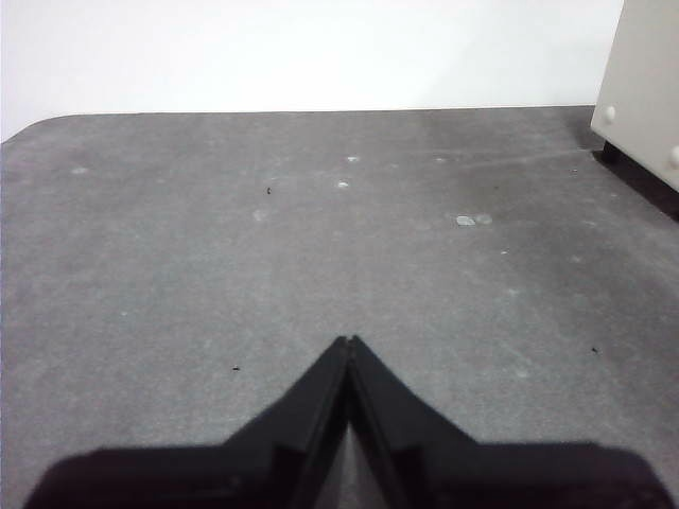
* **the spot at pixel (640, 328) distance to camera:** 317 mm
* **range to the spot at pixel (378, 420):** 86 mm
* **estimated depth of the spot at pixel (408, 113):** 712 mm
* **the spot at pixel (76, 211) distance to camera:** 453 mm
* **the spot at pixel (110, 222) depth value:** 435 mm
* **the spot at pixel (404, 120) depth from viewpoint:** 688 mm
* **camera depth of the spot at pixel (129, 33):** 654 mm
